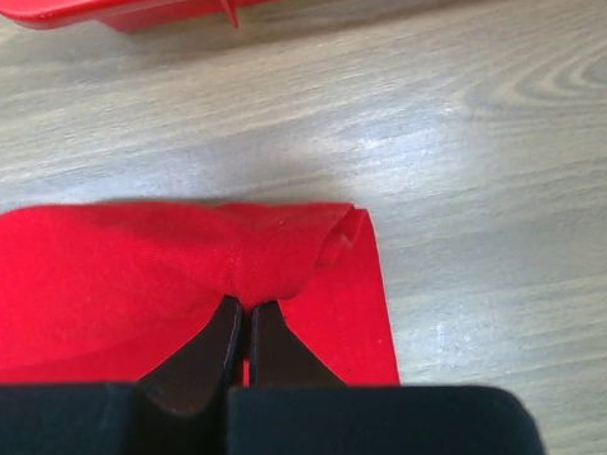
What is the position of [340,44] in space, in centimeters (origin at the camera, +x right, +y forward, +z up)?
(1.6, 22.1, 8.0)

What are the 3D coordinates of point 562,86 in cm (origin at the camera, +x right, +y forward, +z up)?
(11.1, 22.2, 6.1)

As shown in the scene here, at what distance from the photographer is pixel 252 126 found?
0.737 ft

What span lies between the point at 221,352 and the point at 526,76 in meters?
0.192

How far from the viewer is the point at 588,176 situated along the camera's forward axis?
225 millimetres

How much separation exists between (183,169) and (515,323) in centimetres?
16.7

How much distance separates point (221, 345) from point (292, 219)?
0.111 m

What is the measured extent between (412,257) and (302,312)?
0.184 feet

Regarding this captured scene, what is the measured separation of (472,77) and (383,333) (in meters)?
0.119

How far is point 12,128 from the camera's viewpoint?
0.226m

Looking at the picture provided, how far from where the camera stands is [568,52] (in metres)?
0.220

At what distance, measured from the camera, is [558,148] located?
22.4 cm

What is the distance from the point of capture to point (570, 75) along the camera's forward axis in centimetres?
22.1

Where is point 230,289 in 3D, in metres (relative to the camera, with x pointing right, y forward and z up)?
(-0.022, 0.150, -0.019)

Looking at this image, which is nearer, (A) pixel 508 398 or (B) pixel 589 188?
(A) pixel 508 398

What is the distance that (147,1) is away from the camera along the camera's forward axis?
0.497ft

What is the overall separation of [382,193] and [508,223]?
5.8 centimetres

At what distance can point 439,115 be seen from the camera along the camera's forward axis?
0.733 ft

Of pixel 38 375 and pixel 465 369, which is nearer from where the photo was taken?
pixel 38 375

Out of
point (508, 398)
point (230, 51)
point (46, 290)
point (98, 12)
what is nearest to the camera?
point (508, 398)

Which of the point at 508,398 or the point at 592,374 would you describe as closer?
the point at 508,398

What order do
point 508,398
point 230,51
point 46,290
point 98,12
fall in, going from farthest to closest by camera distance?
point 230,51, point 46,290, point 98,12, point 508,398

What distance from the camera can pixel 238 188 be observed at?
22.7cm
